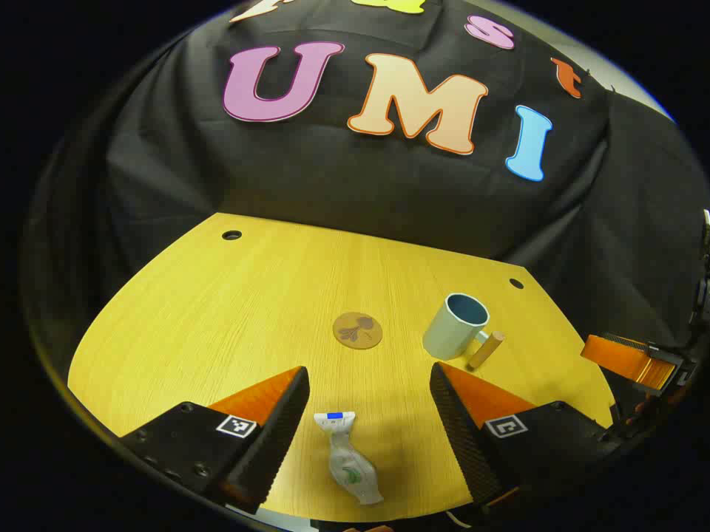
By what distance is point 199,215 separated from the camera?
2.115 ft

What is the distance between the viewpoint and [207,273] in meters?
0.404

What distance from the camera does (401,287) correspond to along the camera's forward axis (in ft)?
1.609

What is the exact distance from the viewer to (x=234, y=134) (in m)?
0.496

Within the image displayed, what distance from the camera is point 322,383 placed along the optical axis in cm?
26.5

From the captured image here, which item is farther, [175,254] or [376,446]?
[175,254]

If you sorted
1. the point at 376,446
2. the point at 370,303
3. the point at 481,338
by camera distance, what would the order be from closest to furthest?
the point at 376,446
the point at 481,338
the point at 370,303

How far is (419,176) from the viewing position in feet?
1.946

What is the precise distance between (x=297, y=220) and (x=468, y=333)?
58.2 centimetres

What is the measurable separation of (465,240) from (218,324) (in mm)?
722

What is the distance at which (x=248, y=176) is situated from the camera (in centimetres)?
59.0

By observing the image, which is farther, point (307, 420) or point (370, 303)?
point (370, 303)

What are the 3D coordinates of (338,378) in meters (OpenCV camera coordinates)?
(-0.024, 0.166, 0.276)

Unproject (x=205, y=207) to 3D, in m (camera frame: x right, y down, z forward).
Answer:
(-0.489, -0.220, 0.641)

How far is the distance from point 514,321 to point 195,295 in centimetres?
65.2

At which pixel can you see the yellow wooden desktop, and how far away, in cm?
[209, 310], 32.7 cm

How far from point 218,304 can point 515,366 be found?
1.742 feet

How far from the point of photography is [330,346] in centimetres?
32.4
